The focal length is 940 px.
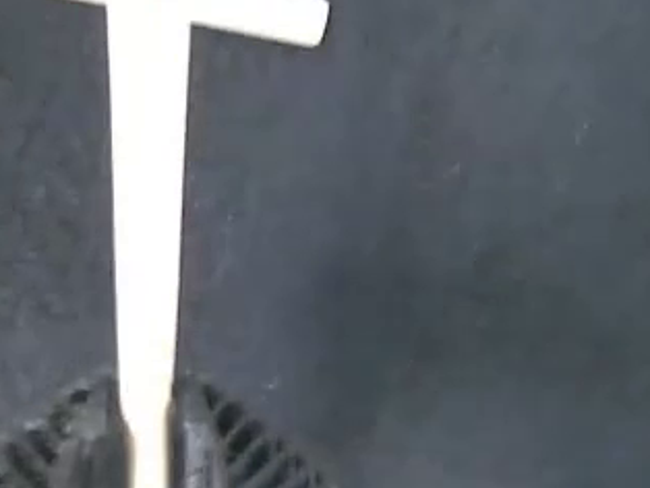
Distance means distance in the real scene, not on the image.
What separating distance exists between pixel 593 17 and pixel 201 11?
0.076 metres

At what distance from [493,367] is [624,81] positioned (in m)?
0.061

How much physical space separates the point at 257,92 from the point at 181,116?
0.61 inches

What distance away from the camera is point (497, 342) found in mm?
193

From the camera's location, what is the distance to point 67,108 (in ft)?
0.570

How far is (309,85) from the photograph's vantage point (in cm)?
18.3

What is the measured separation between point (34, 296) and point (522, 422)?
10.0 centimetres

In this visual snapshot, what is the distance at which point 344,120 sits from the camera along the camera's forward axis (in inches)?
7.26

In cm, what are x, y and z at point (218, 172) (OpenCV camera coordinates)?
(-2.0, -1.4, 18.0)

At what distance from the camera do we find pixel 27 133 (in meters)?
0.172

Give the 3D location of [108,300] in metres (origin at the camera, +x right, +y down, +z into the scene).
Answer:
(-0.041, 0.011, 0.177)

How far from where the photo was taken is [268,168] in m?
0.182

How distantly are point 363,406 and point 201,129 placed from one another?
0.207ft

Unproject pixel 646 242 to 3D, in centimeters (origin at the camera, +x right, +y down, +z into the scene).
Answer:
(6.3, 0.0, 19.8)

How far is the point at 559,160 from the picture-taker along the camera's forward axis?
19.4 centimetres

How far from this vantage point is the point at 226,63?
17.9 cm

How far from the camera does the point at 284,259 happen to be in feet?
0.602
